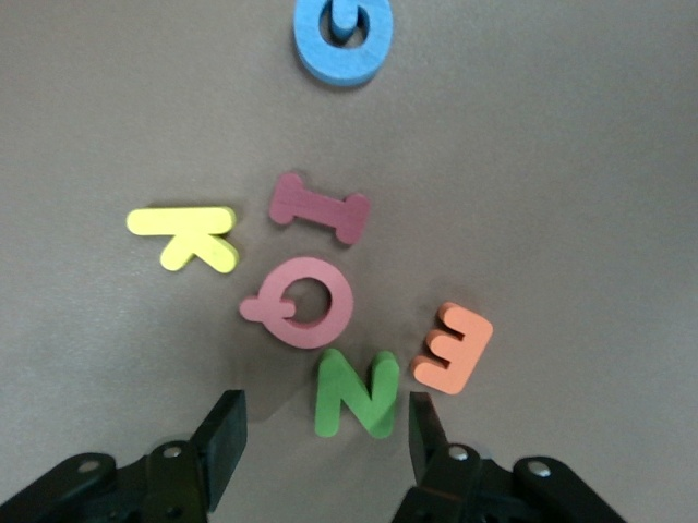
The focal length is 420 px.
the loose blue letter located at (344, 40) depth estimate: 6 inches
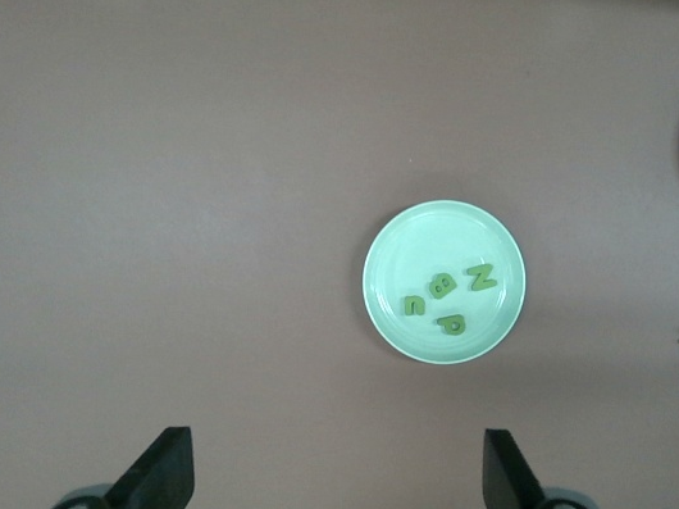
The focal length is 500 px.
the green plate located at (423, 245) depth estimate: 24 inches
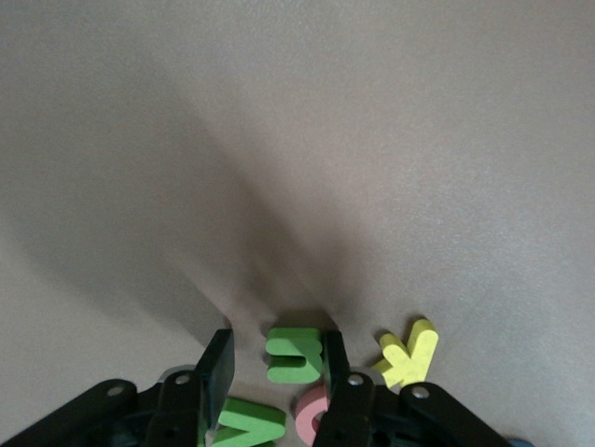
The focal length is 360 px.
the green letter located at (296, 354) depth estimate: 6 inches
